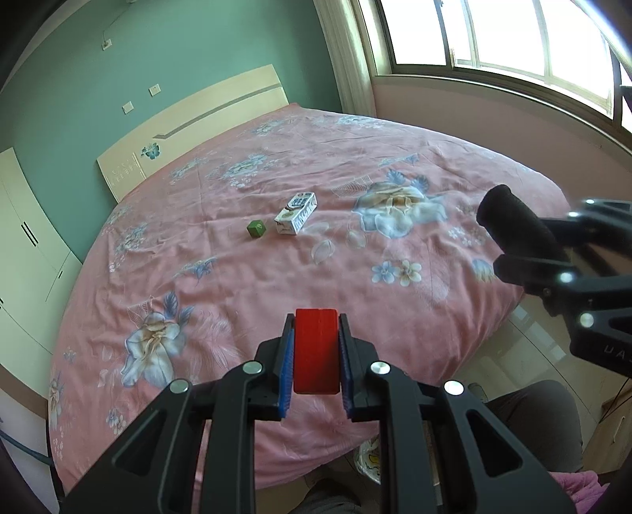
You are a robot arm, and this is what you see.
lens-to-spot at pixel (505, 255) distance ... 108 mm.
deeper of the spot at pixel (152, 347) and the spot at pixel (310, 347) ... The spot at pixel (152, 347).
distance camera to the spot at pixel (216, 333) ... 376 mm.
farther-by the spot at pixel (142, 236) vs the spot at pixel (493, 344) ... 117 mm.
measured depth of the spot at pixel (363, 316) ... 336 mm.
